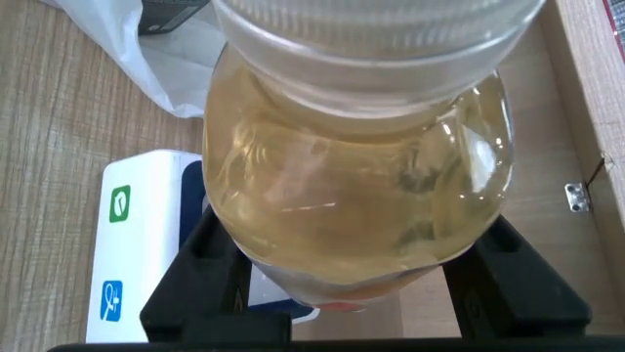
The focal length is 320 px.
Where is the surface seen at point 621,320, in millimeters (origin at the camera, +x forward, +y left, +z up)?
(309, -304, -143)

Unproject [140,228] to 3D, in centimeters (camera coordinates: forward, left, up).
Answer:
(14.1, 7.6, -2.4)

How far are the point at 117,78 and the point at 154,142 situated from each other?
44 millimetres

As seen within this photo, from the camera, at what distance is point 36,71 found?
166 millimetres

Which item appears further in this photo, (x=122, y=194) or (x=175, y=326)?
(x=122, y=194)

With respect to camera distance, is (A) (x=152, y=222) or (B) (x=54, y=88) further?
(B) (x=54, y=88)

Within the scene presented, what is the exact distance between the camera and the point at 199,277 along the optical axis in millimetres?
77

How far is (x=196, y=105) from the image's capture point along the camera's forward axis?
0.184m

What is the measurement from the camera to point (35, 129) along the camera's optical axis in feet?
0.530

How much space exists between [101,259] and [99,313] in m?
0.024

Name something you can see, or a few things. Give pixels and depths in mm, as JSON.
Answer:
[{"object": "white scanner", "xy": [137, 254], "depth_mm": 138}]

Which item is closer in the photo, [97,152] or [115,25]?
[115,25]

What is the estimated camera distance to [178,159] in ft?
0.503

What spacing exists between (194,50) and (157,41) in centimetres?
2.9

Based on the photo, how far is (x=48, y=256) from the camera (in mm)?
157

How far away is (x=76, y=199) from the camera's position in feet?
0.559

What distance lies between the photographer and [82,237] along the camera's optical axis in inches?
6.65

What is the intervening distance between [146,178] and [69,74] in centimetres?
9.0
